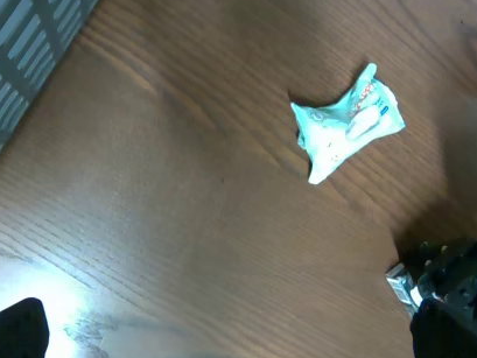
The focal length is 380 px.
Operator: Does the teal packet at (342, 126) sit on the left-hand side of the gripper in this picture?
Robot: No.
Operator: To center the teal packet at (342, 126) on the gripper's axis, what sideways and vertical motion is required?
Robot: It's 4.2 in right and 1.2 in down in the gripper's frame.
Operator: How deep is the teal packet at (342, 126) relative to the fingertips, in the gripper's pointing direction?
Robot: 10.7 in from the fingertips.
